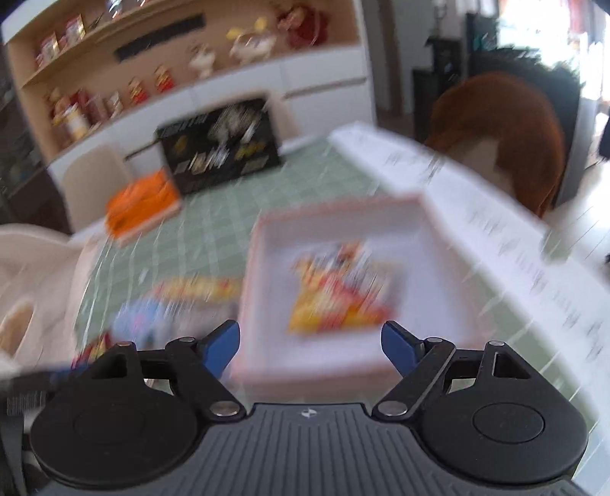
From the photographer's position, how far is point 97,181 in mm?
971

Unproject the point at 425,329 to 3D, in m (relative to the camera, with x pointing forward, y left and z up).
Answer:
(0.254, -0.114, -0.069)

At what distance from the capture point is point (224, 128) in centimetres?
49.0

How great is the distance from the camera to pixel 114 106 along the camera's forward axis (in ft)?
3.368

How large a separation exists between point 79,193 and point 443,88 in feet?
7.669

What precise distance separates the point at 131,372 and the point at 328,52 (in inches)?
55.52

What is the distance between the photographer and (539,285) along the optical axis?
253 millimetres

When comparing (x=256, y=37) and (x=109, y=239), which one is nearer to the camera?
(x=109, y=239)

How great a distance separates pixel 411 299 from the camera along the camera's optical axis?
0.936ft

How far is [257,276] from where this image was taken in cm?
26.7

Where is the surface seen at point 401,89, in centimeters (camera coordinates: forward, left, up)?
(255.3, -100.3, 181.9)

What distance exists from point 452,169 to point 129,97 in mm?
1482

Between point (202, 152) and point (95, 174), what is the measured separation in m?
0.882

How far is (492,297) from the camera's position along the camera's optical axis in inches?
10.35

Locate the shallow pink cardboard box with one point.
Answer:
(263,244)

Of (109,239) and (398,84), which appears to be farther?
(398,84)

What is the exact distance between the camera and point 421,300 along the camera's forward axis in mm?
281

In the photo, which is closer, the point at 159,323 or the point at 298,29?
the point at 159,323
